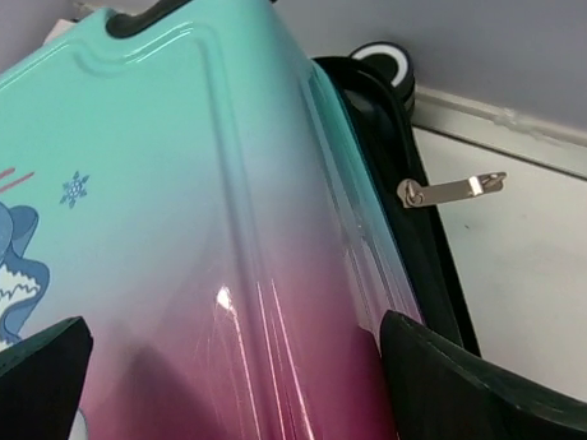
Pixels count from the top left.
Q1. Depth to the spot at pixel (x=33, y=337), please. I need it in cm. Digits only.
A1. 11.5

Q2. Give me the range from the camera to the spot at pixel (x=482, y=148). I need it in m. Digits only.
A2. 0.401

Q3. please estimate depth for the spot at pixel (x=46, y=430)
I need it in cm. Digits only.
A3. 10.8

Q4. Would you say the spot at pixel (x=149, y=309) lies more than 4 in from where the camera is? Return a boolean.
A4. True

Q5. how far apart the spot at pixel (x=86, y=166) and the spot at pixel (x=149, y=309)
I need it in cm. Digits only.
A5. 7.8

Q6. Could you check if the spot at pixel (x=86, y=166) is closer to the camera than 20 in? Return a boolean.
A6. True

